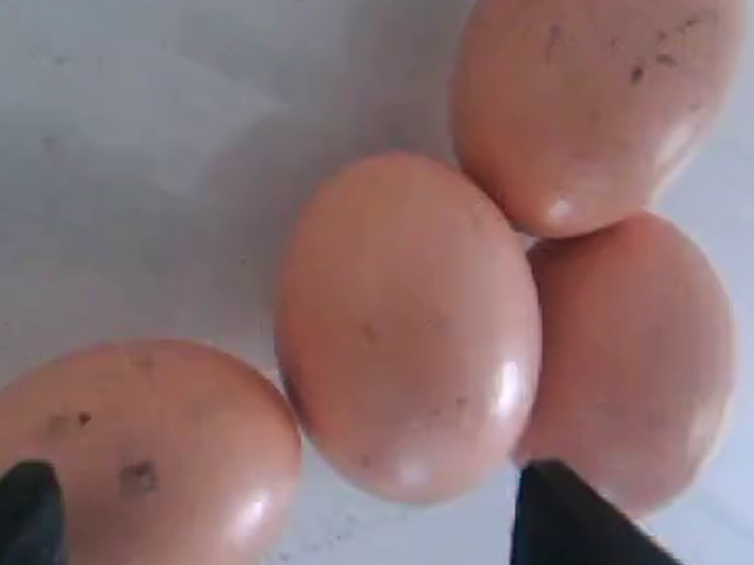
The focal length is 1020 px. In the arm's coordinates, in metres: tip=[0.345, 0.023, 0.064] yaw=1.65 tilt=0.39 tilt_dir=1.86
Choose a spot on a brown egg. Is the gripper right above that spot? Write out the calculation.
Brown egg: pixel (605, 34)
Where the gripper would land: (229, 440)
Error right in the image ≈ 0.059 m
Error up in the image ≈ 0.056 m
Image right, in the arm's axes = (cos(yaw), sin(yaw)) = (cos(1.65), sin(1.65)) = (-0.079, 0.997)
Image up, in the arm's axes = (-sin(yaw), cos(yaw)) = (-0.997, -0.079)
Move = error right × image right + error up × image up = 0.059 × (-0.079, 0.997) + 0.056 × (-0.997, -0.079) = (-0.060, 0.054) m
New position = tip + move = (0.345, 0.023) + (-0.060, 0.054) = (0.285, 0.077) m
Length of the move = √((-0.060)² + 0.054²) = 0.081 m
Lined up (within 0.02 m)? 0.081 ≥ 0.02, so no
